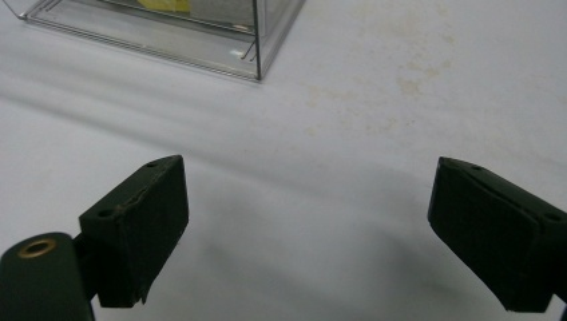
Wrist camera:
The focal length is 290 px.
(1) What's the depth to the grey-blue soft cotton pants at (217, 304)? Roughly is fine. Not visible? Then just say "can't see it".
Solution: can't see it
